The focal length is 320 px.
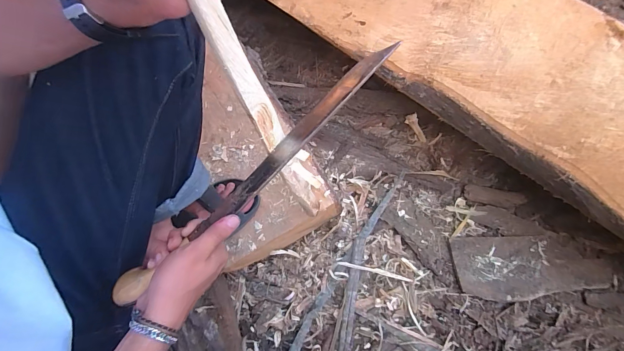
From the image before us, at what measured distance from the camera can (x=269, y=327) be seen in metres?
0.759

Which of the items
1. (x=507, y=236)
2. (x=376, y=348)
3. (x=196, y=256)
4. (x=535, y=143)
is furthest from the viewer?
(x=507, y=236)

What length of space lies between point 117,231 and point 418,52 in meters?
0.606

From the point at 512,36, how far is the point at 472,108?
5.50 inches

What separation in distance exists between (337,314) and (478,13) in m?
0.697

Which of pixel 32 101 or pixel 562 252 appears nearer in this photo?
pixel 32 101

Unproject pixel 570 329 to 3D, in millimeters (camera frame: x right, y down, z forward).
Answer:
(561, 334, 704)

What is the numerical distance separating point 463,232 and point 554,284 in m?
0.214

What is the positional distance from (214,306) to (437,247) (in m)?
0.534

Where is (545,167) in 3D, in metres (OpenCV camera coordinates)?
(0.445, -0.015, 0.619)

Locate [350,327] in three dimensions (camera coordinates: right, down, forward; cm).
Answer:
(8.7, 34.7, 74.1)

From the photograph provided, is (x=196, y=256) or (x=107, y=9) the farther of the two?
(x=196, y=256)

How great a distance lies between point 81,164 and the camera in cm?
34.9

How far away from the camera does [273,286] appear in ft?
2.593

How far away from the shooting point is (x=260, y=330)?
756 millimetres

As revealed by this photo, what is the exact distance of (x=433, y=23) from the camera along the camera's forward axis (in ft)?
2.080

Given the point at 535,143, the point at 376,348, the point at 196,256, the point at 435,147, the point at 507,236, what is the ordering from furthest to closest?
the point at 435,147 → the point at 507,236 → the point at 376,348 → the point at 535,143 → the point at 196,256

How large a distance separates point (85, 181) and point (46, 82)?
0.346ft

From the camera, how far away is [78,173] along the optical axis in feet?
1.149

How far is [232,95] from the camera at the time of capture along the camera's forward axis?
72.8cm

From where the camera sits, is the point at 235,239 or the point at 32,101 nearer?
the point at 32,101

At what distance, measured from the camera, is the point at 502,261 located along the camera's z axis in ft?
2.487

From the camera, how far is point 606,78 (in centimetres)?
55.7
